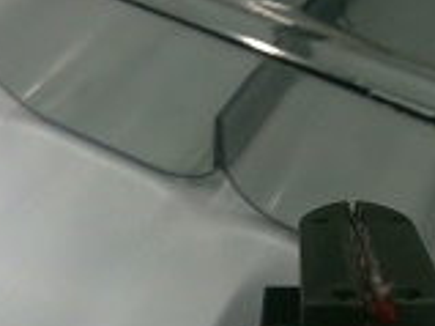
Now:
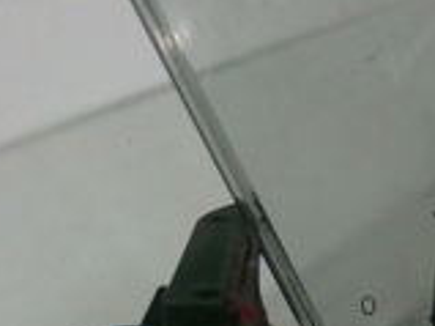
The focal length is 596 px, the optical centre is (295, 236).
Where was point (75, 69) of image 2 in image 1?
out of view
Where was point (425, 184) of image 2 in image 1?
out of view
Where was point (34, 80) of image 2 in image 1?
out of view
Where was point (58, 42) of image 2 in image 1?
out of view
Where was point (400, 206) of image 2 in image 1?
out of view
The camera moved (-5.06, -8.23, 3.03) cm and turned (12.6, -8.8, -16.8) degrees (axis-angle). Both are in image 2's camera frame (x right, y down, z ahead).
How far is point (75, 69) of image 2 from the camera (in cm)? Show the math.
Same point in image 1: out of view, so can't triangulate
Estimated depth ≈ 23.0 cm
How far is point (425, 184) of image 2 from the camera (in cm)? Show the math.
Same point in image 1: out of view, so can't triangulate
Estimated depth ≈ 13.5 cm
